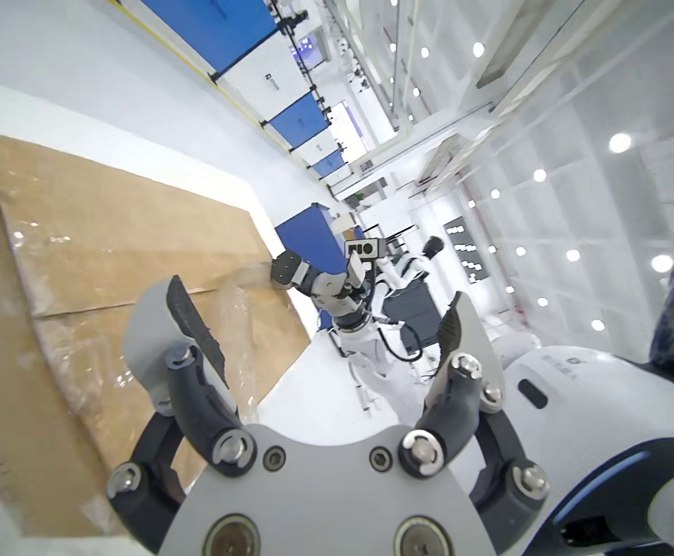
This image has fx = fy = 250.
camera range to the spot at pixel (418, 174) (m) = 7.448
est. distance the spot at pixel (406, 218) to the lifted tape at (237, 294) (m) = 7.740
camera-to-box at (106, 210) distance (m) = 0.177
the spot at pixel (137, 294) vs the lifted tape at (237, 294) closest = spot at pixel (137, 294)
estimated depth of the spot at pixel (498, 388) (m) = 0.077
